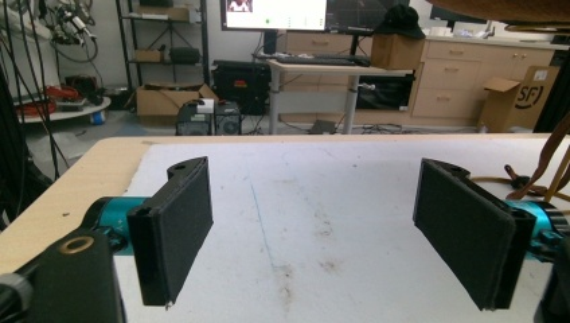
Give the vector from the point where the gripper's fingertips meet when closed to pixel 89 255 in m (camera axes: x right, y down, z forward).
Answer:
(-0.049, 0.011, -0.055)

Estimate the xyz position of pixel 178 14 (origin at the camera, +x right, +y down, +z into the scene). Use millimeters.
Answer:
(-1014, -1395, 2745)

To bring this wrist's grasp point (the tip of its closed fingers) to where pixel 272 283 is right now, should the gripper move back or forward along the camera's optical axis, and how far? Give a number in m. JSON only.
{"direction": "forward", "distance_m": 0.094}

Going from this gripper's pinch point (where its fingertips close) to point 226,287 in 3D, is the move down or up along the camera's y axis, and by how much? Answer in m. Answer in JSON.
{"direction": "down", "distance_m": 0.080}

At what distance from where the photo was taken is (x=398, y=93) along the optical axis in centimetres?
305.1

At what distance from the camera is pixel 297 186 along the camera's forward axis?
1.115 ft

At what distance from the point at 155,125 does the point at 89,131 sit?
493 millimetres

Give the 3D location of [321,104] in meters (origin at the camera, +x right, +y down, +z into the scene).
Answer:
(0.264, -0.411, 2.102)

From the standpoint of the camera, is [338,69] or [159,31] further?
[159,31]

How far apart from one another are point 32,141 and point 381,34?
2.42 meters

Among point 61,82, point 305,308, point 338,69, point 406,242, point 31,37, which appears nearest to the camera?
point 305,308

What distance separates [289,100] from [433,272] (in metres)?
1.85

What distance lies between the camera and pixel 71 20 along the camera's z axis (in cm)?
235.0

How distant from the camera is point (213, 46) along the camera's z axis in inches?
121.48

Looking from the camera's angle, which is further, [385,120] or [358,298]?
[385,120]

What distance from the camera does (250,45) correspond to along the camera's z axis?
308.3 centimetres

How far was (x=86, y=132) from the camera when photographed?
2.31 m

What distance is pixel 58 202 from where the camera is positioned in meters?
0.30

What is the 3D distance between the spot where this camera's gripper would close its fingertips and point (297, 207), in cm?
18.9

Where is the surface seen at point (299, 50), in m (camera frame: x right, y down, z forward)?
(0.123, -0.984, 2.583)

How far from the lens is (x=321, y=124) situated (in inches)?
108.97

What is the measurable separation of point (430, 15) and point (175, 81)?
9.122 ft

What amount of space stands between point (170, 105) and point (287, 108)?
42.49 inches

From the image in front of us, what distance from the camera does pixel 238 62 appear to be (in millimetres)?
2829

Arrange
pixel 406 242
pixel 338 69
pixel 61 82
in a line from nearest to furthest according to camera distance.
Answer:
pixel 406 242
pixel 338 69
pixel 61 82

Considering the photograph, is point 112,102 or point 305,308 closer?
point 305,308

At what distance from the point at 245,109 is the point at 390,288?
2.85 m
